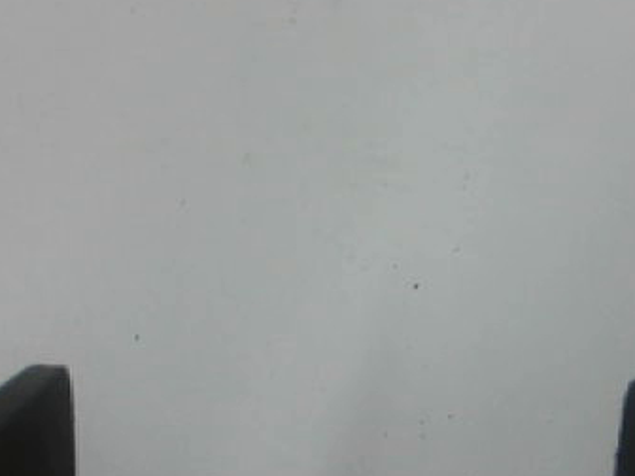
Prompt: i need the depth for pixel [316, 169]
(in inches) Just the number.
Response: 11.9

Prompt: How far back from the lens is pixel [237, 203] in inches? Just the number.
Response: 11.8

Prompt: Work out how far pixel [208, 155] is from the camera's viewpoint. (in inches) Just the number.
Response: 11.9

Prompt: Estimate the distance between the camera and pixel [367, 21]. (in inches) Just the number.
Response: 12.2

Prompt: So how far is pixel [237, 203] from pixel [57, 231] in inches? Just the number.
Response: 2.2

Prompt: Say how far pixel [218, 274] is from pixel [208, 155]. (in inches) Just the number.
Response: 1.5

